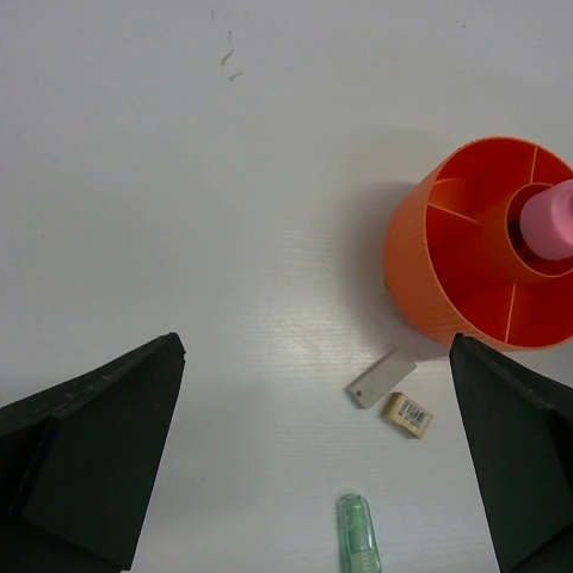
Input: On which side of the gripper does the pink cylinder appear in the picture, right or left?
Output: right
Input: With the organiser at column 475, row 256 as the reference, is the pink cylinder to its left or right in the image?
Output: right
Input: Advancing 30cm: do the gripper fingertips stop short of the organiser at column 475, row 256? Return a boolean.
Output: false
